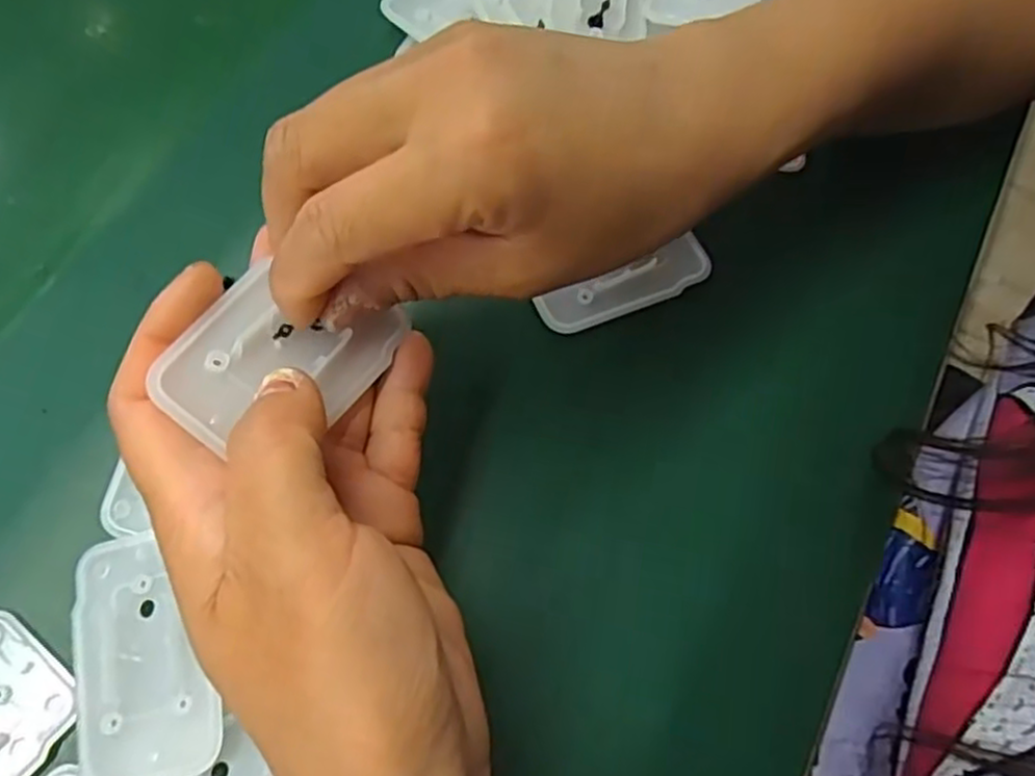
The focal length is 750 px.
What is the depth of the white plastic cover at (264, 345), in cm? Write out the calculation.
Edges: (146, 390), (408, 320)
Actual size ~ 7.1 cm
Size in pixels = sqrt((408 - 146)**2 + (390 - 320)**2) = 271 px
Depth = focal length * actual size / size in pixels = 750 * 7.1 / 271 = 19.6 cm
